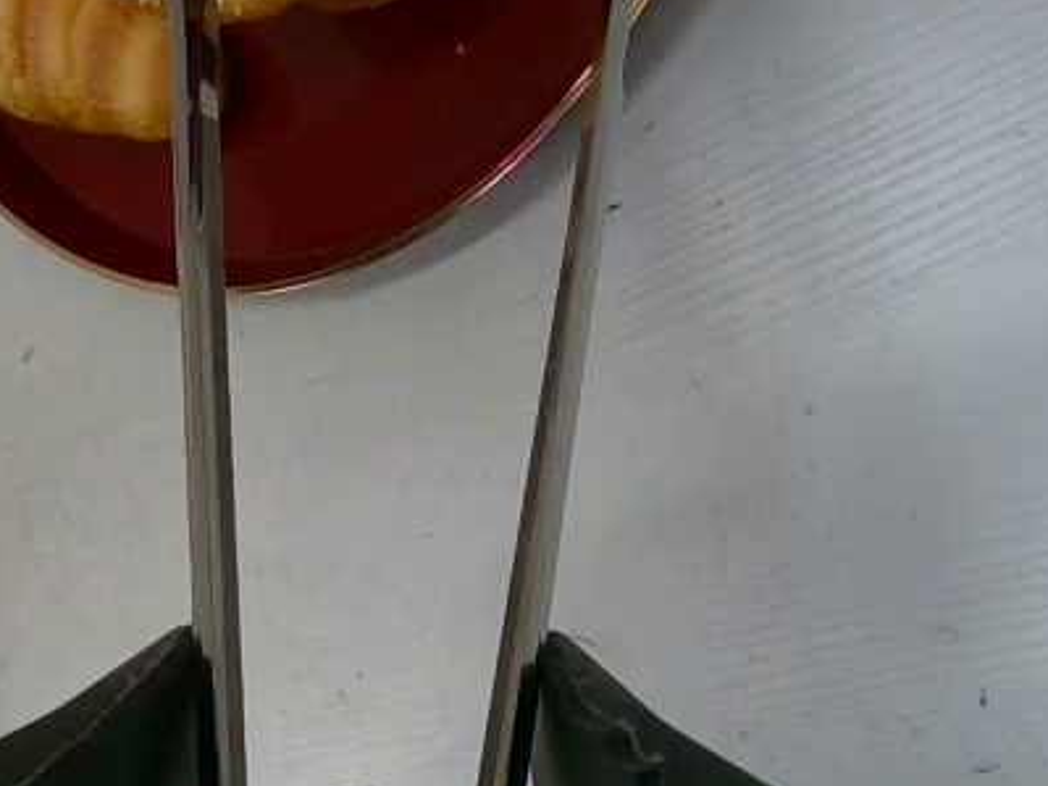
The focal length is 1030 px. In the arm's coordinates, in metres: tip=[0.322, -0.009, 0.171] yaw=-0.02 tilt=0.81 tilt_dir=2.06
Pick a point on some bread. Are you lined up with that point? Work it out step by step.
Bread: at (74, 9)
Going straight down, the gripper lands at: (651, 498)
Error right in the picture: about -0.159 m
Error up in the picture: about 0.133 m
Picture right, in the arm's axes = (cos(yaw), sin(yaw)) = (cos(-0.02), sin(-0.02)) = (1.000, -0.020)
Picture up, in the arm's axes = (-sin(yaw), cos(yaw)) = (0.020, 1.000)
Move = error right * picture right + error up * picture up = -0.159 * (1.000, -0.020) + 0.133 * (0.020, 1.000) = (-0.156, 0.136) m
Target = tip + move = (0.322, -0.009) + (-0.156, 0.136) = (0.166, 0.127) m
Distance to move = sqrt((-0.156)^2 + 0.136^2) = 0.207 m
Lined up (within 0.02 m)? 0.207 >= 0.02, so no
